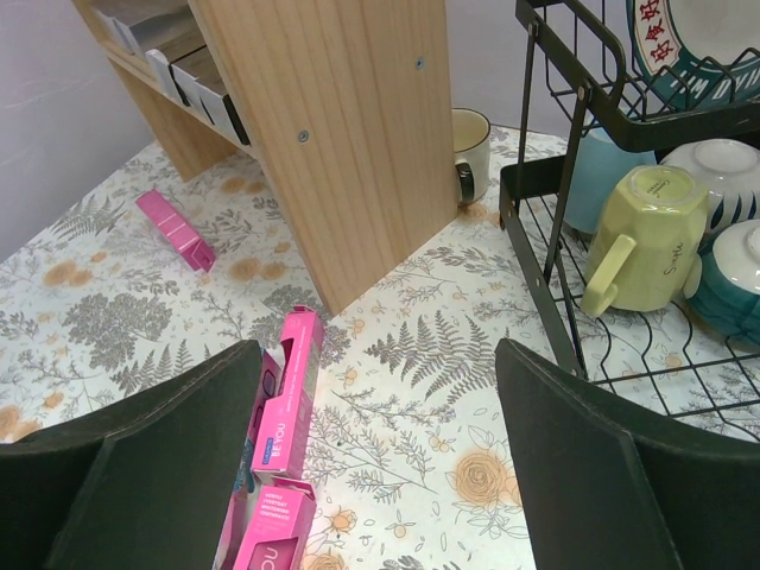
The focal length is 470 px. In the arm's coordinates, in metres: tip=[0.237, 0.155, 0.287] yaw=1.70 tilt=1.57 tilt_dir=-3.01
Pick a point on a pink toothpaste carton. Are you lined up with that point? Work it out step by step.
Pink toothpaste carton: pixel (283, 434)
Spot straight below the gripper: (443, 540)
Gap right in the picture ≈ -0.126 m
Gap up in the picture ≈ 0.077 m
Picture right, in the arm's axes = (cos(yaw), sin(yaw)) = (cos(1.70), sin(1.70)) = (-0.129, 0.992)
Picture up, in the arm's axes = (-sin(yaw), cos(yaw)) = (-0.992, -0.129)
Move = gap right × picture right + gap up × picture up = -0.126 × (-0.129, 0.992) + 0.077 × (-0.992, -0.129) = (-0.060, -0.135) m
New position = tip + move = (0.237, 0.155) + (-0.060, -0.135) = (0.177, 0.020) m
Length of the move = √((-0.060)² + (-0.135)²) = 0.148 m
Lined up (within 0.02 m)? 0.148 ≥ 0.02, so no
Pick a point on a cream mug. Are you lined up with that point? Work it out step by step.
Cream mug: pixel (643, 254)
Spot straight below the gripper: (443, 540)
Gap right in the picture ≈ 0.181 m
Gap up in the picture ≈ 0.178 m
Picture right, in the arm's axes = (cos(yaw), sin(yaw)) = (cos(1.70), sin(1.70)) = (-0.129, 0.992)
Picture up, in the arm's axes = (-sin(yaw), cos(yaw)) = (-0.992, -0.129)
Move = gap right × picture right + gap up × picture up = 0.181 × (-0.129, 0.992) + 0.178 × (-0.992, -0.129) = (-0.200, 0.157) m
New position = tip + move = (0.237, 0.155) + (-0.200, 0.157) = (0.037, 0.312) m
Length of the move = √((-0.200)² + 0.157²) = 0.254 m
Lined up (within 0.02 m)? 0.254 ≥ 0.02, so no
